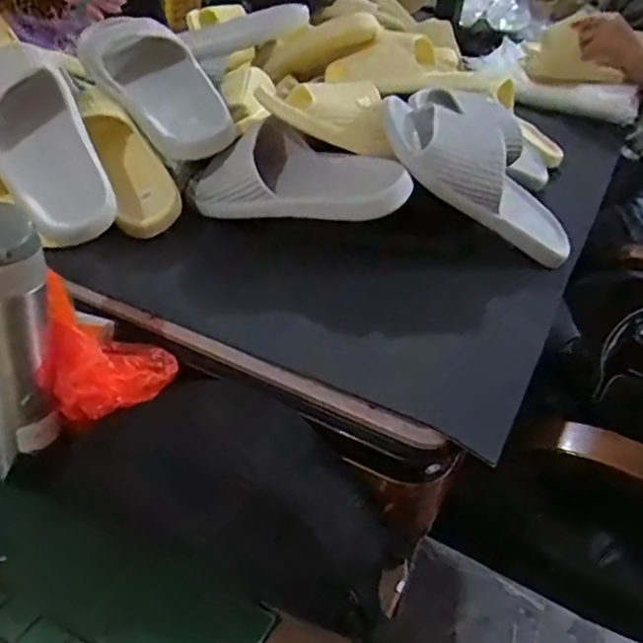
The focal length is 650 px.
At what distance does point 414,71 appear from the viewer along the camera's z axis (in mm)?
846

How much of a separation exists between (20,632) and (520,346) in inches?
17.51

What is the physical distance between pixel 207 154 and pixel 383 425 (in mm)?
392

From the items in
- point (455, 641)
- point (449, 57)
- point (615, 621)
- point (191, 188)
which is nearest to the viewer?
point (191, 188)

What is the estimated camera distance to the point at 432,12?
1.63 metres

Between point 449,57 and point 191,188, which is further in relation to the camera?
point 449,57

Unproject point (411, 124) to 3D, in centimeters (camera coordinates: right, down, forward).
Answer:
(10.1, -22.0, 72.8)

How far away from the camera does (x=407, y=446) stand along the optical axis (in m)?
0.52

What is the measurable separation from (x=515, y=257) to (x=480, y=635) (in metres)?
0.84

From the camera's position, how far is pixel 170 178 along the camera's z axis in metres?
0.73

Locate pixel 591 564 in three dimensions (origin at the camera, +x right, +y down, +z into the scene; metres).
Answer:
(0.363, 0.327, 0.875)

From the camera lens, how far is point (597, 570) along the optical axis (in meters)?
0.88

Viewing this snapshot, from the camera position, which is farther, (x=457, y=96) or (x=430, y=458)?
(x=457, y=96)

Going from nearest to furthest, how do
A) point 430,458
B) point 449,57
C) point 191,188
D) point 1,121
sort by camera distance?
point 430,458 → point 1,121 → point 191,188 → point 449,57

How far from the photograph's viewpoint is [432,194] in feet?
2.24

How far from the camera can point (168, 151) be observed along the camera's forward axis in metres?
0.76

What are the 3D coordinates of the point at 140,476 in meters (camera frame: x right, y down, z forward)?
(-0.135, 0.116, 0.485)

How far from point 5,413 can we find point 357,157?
1.359ft

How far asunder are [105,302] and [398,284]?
29.7 centimetres

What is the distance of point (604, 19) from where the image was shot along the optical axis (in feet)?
3.31

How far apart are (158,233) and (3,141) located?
0.18m

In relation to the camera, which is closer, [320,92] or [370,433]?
[370,433]

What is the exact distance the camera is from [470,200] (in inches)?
27.49
